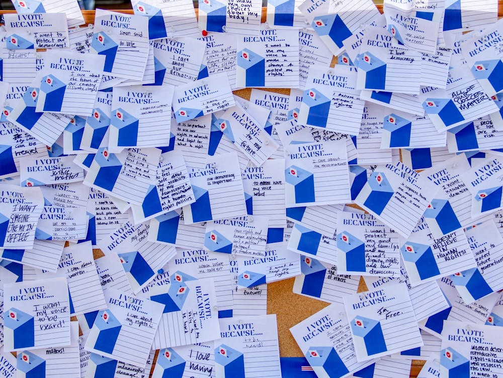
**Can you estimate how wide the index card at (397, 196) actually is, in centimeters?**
7.5 cm.

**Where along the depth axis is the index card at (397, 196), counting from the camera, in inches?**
32.2 in.

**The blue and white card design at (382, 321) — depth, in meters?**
0.830 m.

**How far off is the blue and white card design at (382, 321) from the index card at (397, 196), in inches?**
6.1 in.

